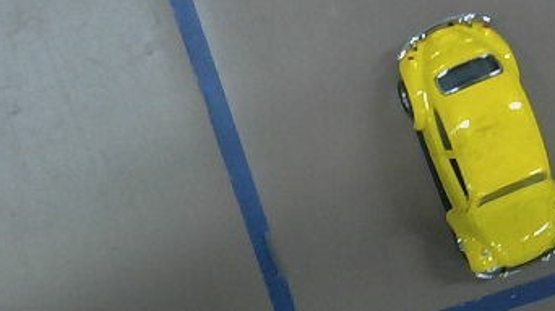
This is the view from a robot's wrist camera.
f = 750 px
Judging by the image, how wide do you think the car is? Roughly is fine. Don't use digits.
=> Five centimetres
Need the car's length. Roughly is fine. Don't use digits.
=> Ten centimetres
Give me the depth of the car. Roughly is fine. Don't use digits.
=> Thirty centimetres
